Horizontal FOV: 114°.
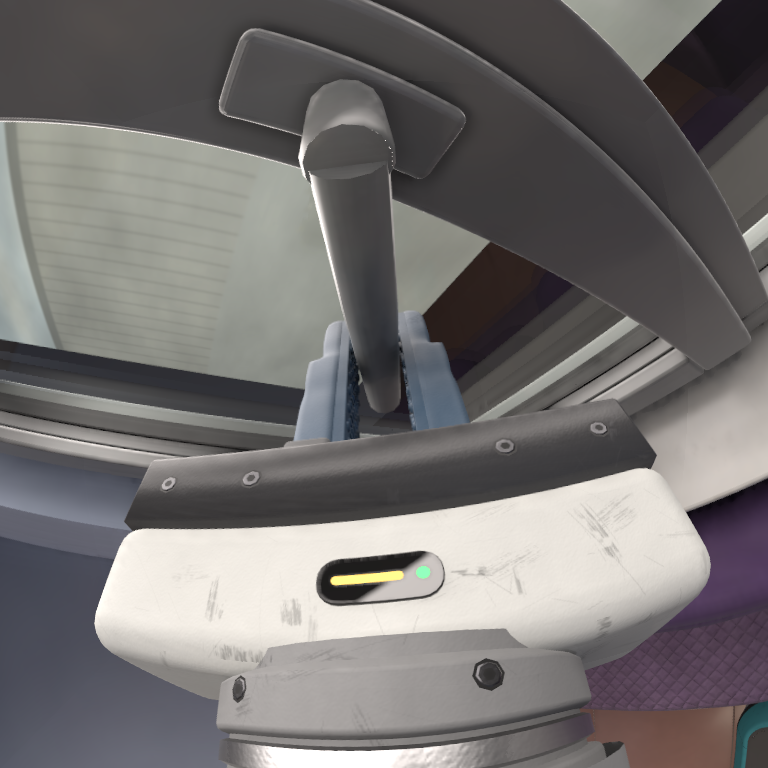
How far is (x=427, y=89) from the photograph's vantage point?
0.09 meters

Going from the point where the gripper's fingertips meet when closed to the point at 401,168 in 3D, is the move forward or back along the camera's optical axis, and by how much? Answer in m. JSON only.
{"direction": "back", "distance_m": 0.054}

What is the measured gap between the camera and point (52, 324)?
2.36m

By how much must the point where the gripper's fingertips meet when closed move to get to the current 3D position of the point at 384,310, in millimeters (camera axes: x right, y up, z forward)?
(3, 1, -55)

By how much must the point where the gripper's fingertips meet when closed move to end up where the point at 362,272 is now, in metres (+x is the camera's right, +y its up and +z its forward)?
(-0.002, 0.007, -0.070)

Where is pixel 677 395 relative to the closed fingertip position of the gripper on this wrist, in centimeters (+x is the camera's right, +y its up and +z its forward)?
(33.9, -3.3, 19.2)

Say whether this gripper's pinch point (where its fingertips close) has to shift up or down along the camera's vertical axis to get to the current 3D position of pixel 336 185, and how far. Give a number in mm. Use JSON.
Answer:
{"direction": "up", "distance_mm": 20}

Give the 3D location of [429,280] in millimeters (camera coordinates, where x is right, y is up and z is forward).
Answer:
(312, 710, 2578)

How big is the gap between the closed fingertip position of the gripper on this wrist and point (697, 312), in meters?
0.23

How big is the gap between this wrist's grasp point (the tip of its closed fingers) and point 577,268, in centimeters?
10.4

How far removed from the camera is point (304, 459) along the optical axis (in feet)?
0.25

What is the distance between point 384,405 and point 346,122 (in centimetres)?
12.0

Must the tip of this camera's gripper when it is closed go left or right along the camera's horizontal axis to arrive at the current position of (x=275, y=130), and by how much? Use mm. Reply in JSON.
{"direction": "left", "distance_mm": 31}

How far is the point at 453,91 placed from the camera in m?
0.09

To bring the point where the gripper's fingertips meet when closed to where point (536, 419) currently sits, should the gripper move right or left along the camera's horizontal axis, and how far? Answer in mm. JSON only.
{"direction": "right", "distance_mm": 35}

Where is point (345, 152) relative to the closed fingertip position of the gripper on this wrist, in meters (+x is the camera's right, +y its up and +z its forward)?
(-0.005, 0.027, -0.094)

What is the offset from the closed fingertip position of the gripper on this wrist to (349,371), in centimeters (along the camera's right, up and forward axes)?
(-0.9, -1.6, -3.3)

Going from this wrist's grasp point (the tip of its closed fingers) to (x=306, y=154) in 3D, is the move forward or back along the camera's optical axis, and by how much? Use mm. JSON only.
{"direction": "back", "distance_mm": 94}
